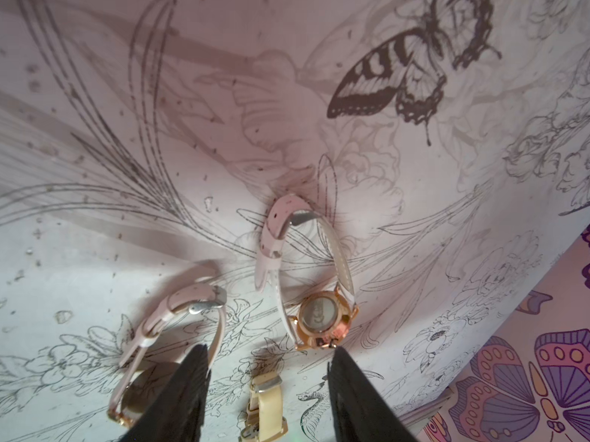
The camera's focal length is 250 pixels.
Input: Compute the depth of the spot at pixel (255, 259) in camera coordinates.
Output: about 11.9 centimetres
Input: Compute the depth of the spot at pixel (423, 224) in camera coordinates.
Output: about 17.1 centimetres
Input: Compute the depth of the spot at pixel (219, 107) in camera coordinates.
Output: about 8.0 centimetres
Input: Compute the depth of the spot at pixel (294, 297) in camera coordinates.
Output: about 14.8 centimetres
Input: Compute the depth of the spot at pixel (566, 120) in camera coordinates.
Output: about 18.5 centimetres
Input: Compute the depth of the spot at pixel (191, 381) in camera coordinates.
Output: about 7.3 centimetres
